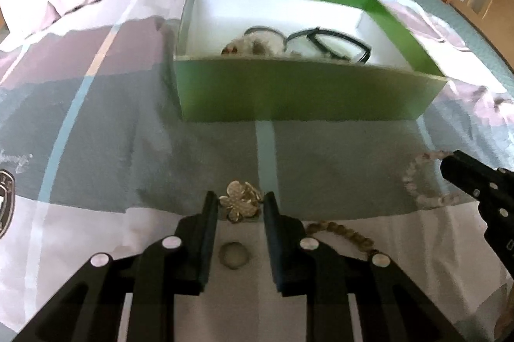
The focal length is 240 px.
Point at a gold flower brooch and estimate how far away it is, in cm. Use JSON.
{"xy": [240, 205], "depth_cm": 11.7}
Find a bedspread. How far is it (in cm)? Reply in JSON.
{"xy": [91, 132], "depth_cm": 19.3}
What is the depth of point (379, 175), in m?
0.191
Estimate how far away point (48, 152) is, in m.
0.176
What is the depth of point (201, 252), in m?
0.078
